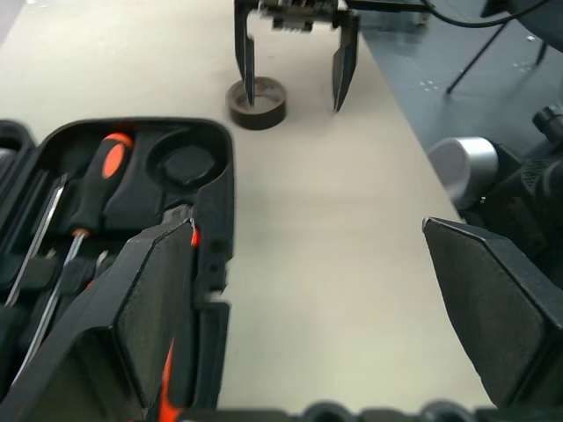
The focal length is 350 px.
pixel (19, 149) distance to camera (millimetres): 248
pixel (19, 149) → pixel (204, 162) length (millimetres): 138
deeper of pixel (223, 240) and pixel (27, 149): pixel (27, 149)
